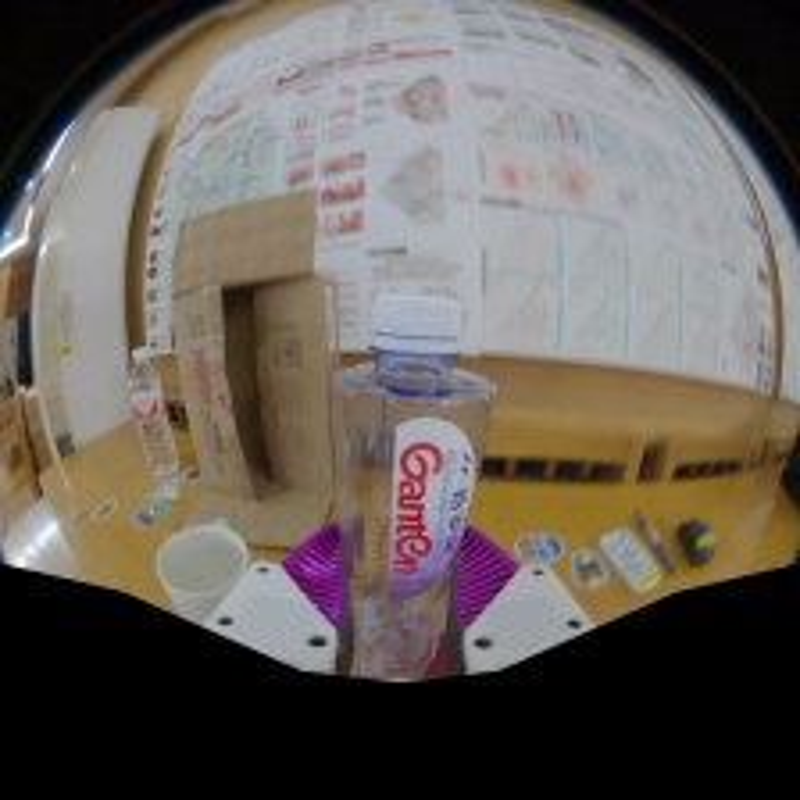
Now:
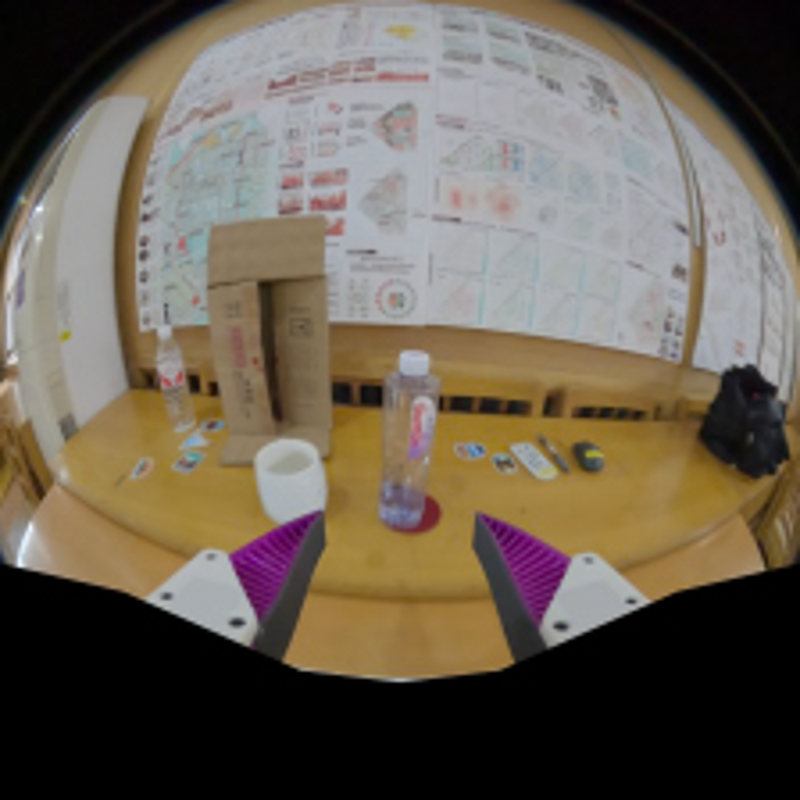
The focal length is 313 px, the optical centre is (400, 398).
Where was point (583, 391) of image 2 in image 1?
[686, 443]
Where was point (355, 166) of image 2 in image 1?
[374, 147]
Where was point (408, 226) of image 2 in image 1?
[449, 214]
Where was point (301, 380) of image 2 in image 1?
[292, 429]
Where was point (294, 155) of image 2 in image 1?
[303, 145]
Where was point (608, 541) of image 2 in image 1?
out of view
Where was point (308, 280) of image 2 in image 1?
[292, 282]
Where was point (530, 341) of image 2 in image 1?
[626, 376]
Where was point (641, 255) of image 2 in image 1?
[730, 255]
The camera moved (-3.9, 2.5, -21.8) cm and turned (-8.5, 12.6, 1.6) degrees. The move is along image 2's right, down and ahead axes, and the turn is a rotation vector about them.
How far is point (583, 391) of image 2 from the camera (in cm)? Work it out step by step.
Match in image 1: (686, 443)
Lens distortion: too large to triangulate
Depth ≈ 72.1 cm
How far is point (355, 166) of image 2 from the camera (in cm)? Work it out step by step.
Match in image 1: (374, 147)
Lens distortion: too large to triangulate
Depth ≈ 52.7 cm
